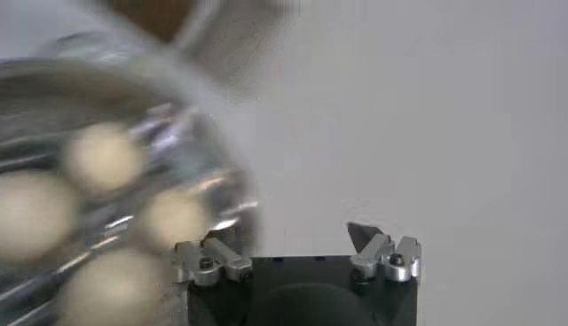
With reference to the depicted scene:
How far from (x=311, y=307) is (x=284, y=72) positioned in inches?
28.55

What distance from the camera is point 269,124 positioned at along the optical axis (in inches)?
29.21

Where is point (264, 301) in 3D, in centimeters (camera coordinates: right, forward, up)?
(-1.0, 12.9, -5.9)

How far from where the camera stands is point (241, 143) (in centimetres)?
77.9

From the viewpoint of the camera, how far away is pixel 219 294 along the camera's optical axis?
0.441 feet

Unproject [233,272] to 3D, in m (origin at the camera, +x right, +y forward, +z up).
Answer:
(-0.026, 0.143, -0.051)

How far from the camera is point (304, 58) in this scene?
742mm

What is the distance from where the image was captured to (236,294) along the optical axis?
0.442 ft

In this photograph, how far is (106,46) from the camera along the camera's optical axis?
1.986 ft

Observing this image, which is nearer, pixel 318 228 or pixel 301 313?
pixel 301 313

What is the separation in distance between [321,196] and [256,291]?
40.3 centimetres

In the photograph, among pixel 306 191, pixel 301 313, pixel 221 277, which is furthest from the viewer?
pixel 306 191

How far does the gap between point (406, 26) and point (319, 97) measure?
0.215 m

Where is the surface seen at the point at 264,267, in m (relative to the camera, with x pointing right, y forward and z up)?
(-0.011, 0.157, -0.054)

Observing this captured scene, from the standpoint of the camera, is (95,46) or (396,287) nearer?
(396,287)

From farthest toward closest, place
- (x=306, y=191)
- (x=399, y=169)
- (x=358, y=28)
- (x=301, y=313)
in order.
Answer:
(x=358, y=28)
(x=306, y=191)
(x=399, y=169)
(x=301, y=313)

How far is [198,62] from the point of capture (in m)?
0.833

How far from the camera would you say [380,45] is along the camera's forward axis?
567 millimetres

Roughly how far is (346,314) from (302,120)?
0.570m

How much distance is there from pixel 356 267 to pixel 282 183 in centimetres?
48.2

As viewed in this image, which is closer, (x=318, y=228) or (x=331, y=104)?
(x=318, y=228)

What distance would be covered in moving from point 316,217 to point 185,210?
9.99 inches

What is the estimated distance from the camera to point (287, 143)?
677mm
